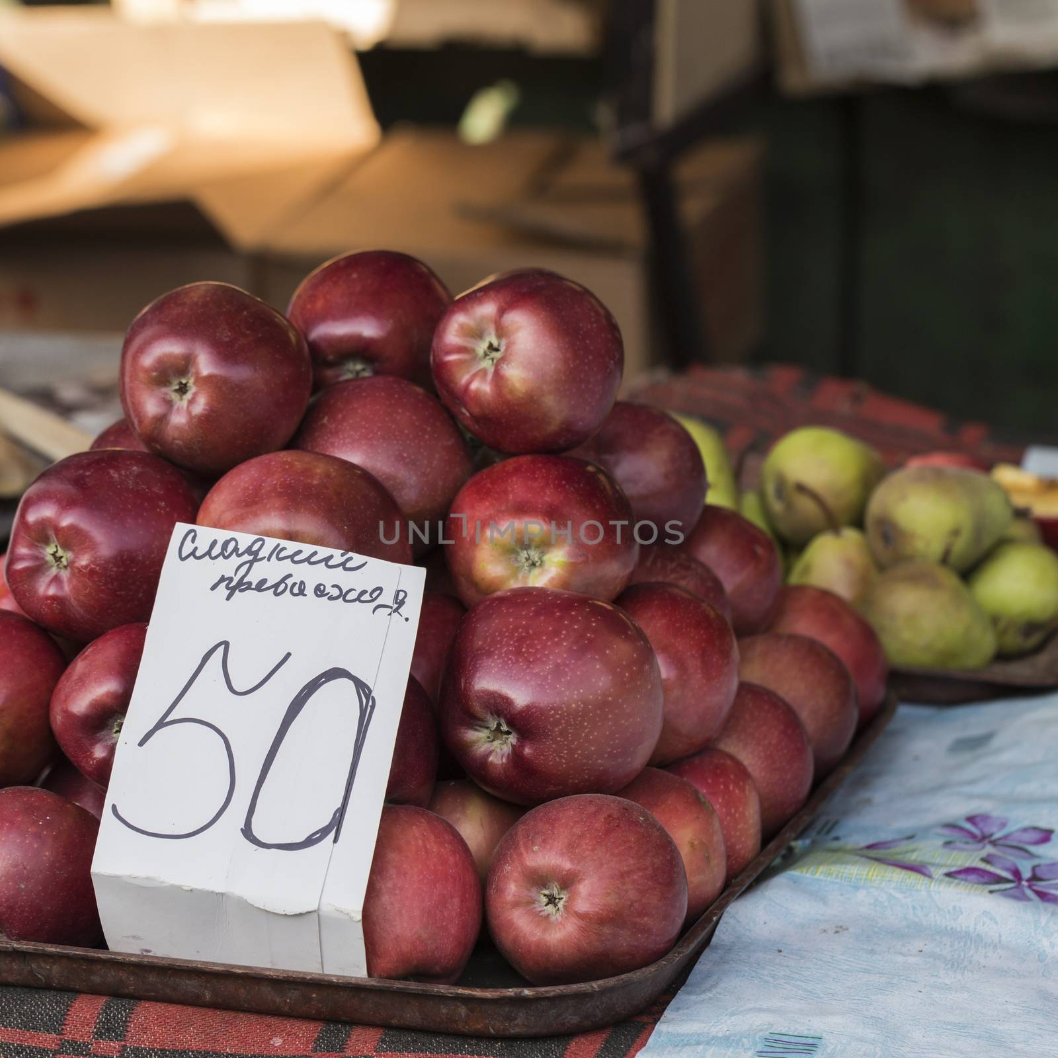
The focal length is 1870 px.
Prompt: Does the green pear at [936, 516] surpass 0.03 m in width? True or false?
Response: True.

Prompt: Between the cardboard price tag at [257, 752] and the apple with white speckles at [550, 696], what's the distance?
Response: 0.106 m.

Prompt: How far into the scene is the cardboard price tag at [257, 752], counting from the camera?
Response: 0.663 m.

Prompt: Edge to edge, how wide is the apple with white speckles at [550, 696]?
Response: 0.081 m.

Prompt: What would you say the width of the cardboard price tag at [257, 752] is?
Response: 0.094 m.

